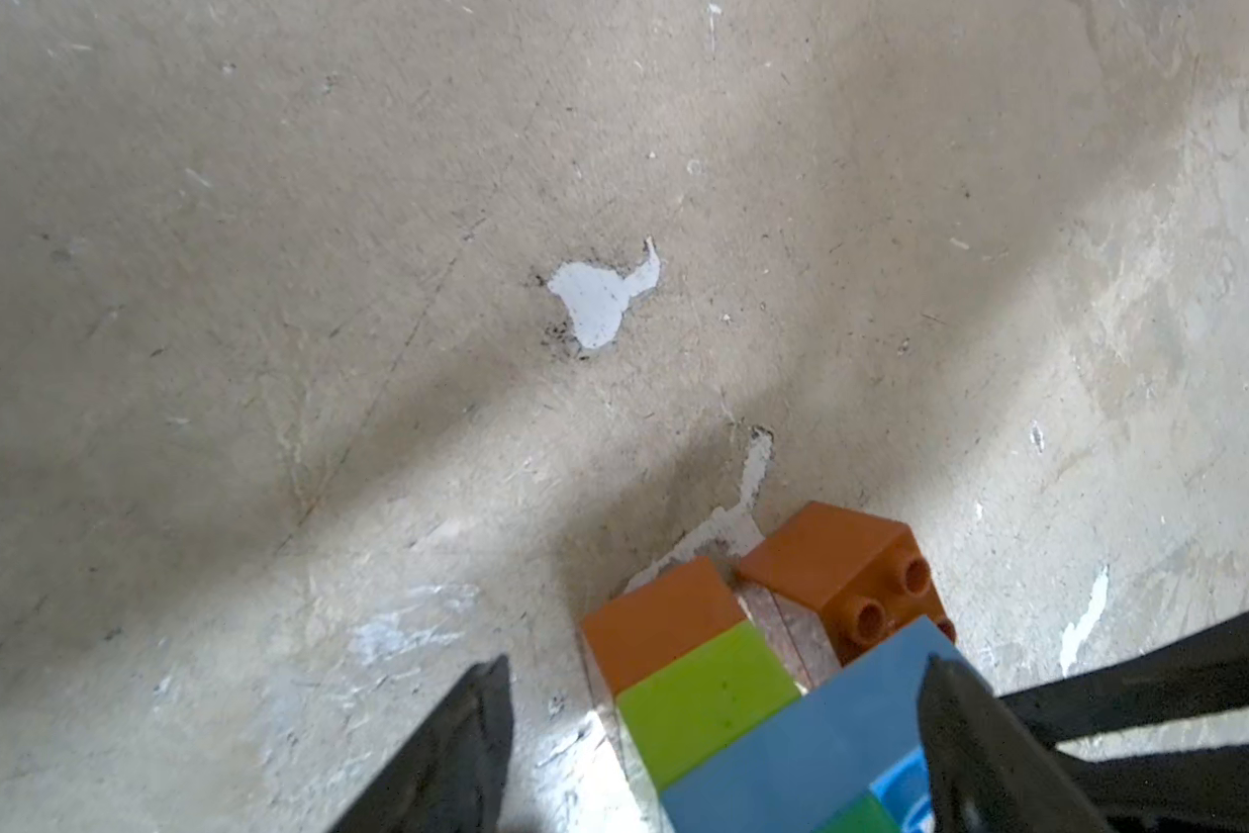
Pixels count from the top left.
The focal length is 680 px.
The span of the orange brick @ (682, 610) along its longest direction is 3.1 centimetres.
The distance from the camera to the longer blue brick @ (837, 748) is 12.0 centimetres.
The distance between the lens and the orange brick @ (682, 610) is 15.0 centimetres.
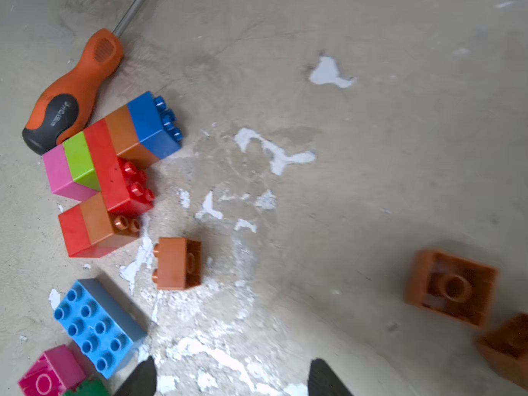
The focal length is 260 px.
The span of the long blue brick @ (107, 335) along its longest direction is 6.5 centimetres.
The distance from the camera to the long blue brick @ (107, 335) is 18.3 centimetres.
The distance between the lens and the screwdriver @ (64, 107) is 20.2 centimetres.
